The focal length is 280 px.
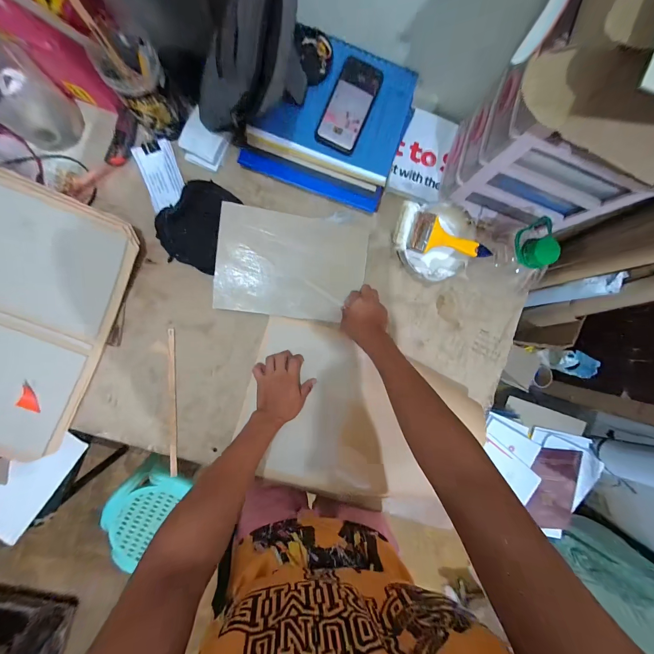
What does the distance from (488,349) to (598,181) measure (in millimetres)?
341

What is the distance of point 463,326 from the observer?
62.1cm

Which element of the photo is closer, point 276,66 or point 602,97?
point 602,97

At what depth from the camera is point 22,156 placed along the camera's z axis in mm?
503

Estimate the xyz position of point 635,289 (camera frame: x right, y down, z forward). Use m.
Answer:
(0.719, -0.087, 0.649)

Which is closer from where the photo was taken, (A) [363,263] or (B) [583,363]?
(A) [363,263]

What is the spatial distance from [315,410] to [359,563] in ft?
0.86

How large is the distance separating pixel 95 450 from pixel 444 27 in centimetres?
169.6

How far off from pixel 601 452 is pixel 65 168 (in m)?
1.68

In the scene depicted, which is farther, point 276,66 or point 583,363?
point 583,363

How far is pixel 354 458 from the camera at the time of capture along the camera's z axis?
582mm

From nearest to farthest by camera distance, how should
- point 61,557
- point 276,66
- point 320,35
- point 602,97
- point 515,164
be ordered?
point 602,97 < point 276,66 < point 515,164 < point 320,35 < point 61,557

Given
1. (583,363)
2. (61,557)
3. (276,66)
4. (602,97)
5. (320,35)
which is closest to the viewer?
(602,97)

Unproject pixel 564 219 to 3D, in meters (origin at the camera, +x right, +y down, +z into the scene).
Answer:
(0.458, -0.208, 0.537)

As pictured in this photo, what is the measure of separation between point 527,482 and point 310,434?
0.72 m

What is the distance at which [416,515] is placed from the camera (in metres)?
0.61

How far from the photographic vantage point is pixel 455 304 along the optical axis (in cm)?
62.2

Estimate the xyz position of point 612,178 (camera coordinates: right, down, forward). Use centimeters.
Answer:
(43.2, -22.4, 42.0)

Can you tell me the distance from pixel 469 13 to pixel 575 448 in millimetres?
1220

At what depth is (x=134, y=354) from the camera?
55.5cm

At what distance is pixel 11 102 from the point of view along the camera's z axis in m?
0.48

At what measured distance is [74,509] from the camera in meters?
1.42

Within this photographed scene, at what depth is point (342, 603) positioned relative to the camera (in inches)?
10.93
